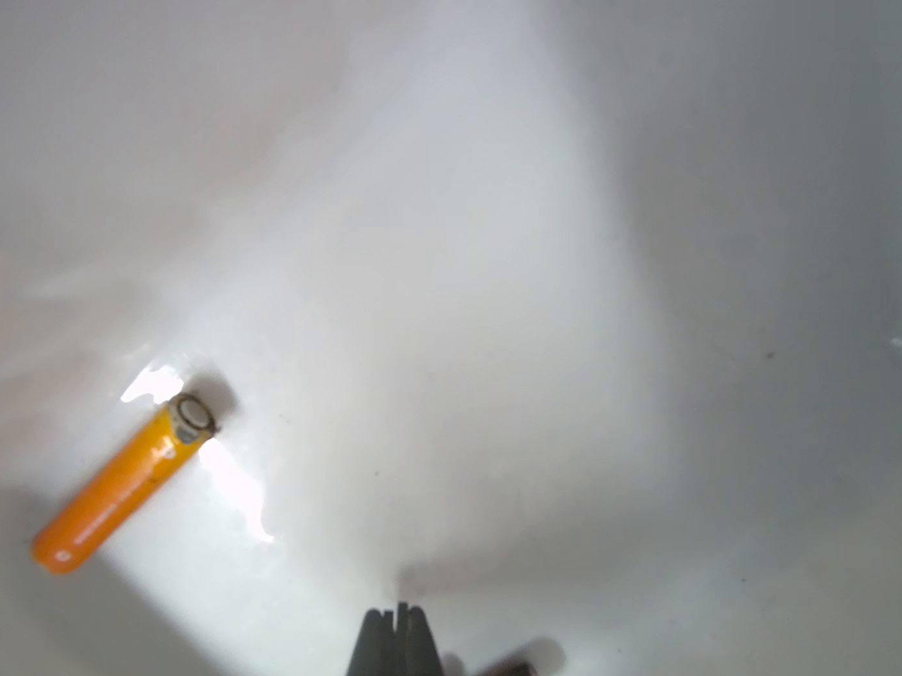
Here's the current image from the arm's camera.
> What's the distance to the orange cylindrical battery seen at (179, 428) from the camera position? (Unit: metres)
0.084 metres
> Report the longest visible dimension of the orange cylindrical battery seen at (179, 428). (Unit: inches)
1.9 inches
